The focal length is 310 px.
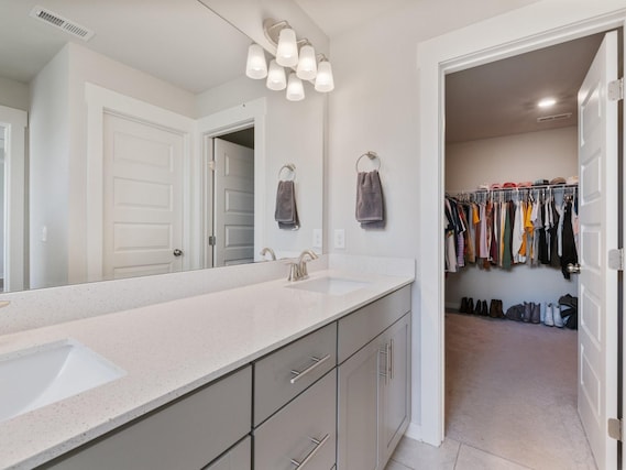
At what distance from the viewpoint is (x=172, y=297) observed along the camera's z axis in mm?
1152

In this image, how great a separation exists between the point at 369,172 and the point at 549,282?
3.36m

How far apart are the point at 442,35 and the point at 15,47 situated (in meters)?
1.75

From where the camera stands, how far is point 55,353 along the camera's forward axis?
0.72m

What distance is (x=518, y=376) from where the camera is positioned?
236 centimetres

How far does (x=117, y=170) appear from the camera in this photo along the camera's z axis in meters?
1.01

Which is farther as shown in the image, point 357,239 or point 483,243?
point 483,243

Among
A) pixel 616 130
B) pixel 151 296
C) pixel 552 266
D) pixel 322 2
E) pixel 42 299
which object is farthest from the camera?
pixel 552 266

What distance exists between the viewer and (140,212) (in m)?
1.07

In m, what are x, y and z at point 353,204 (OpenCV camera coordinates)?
(0.25, -0.19, 1.89)

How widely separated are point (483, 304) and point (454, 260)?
98 cm

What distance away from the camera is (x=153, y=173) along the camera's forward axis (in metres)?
1.10

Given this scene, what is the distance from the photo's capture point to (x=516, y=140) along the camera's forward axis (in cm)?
397

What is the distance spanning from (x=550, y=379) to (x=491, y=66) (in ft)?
7.85

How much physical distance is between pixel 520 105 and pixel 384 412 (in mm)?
3202

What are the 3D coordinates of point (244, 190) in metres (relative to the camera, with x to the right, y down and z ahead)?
(-0.34, -0.22, 1.53)

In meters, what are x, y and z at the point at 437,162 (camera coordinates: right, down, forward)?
(0.65, -0.38, 1.61)

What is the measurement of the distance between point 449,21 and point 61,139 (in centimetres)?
180

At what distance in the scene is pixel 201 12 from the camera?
4.20ft

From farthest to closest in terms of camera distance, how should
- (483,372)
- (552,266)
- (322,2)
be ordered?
(552,266)
(483,372)
(322,2)

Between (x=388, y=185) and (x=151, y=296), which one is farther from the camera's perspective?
(x=388, y=185)

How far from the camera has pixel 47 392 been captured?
677 mm

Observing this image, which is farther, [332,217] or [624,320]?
[332,217]
